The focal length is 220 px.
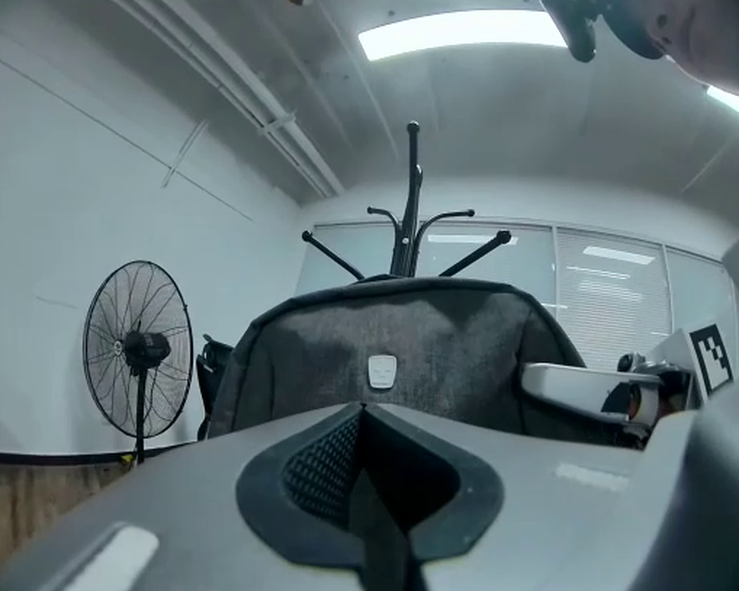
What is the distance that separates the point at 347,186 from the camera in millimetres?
2151

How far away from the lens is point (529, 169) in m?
1.518

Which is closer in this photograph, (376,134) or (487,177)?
(487,177)

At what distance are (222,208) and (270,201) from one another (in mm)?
537

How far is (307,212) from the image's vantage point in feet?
7.349

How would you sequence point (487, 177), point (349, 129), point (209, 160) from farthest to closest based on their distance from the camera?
point (349, 129)
point (487, 177)
point (209, 160)

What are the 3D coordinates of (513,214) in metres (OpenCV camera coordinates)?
(1.114, -0.633, 1.489)

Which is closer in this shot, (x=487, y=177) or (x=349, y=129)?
(x=487, y=177)

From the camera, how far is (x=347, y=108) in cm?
184.9

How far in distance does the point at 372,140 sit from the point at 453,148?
0.926 m

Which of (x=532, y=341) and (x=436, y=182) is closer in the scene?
(x=532, y=341)

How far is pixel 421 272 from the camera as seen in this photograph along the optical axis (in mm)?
1660

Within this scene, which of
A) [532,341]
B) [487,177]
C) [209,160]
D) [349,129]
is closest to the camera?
[532,341]

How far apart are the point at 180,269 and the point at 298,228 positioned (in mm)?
1251

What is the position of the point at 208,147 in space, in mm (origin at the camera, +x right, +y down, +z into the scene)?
(-1233, -1166, 1273)

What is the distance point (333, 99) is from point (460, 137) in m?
1.288

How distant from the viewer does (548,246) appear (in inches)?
53.24

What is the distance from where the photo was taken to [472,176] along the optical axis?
1686mm

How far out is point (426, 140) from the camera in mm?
1933

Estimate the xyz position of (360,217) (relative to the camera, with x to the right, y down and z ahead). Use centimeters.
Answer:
(-7.8, -73.8, 199.4)

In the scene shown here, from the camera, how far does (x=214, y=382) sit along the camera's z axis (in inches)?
38.19

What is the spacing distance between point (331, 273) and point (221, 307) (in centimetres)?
98.8

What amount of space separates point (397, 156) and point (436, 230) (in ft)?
2.740
